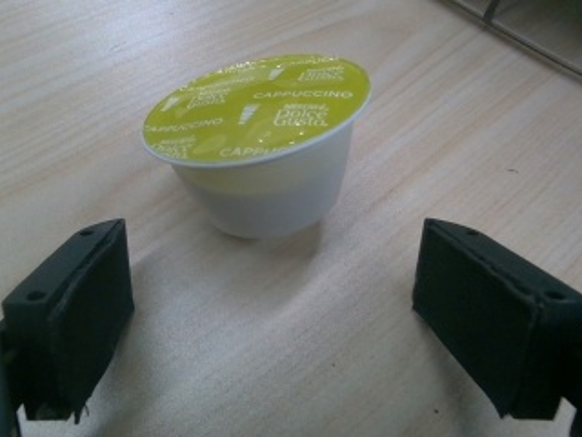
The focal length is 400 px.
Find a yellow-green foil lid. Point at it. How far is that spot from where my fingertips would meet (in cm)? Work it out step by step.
Where the fingertips would meet: at (268, 244), depth ~ 11.4 cm
Yellow-green foil lid: at (250, 111), depth ~ 8.7 cm
Forward = object depth - fingertip depth = 8.7 - 11.4 = -2.7 cm
Right of the fingertips ~ -0.6 cm
Down from the fingertips ~ -3.1 cm
Straight-line distance = sqrt(forward**2 + right**2 + down**2) = sqrt((-2.7)**2 + (-0.6)**2 + (-3.1)**2) = 4.2 cm
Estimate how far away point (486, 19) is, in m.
0.158
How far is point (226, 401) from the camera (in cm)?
9.4
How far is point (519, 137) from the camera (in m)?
0.134
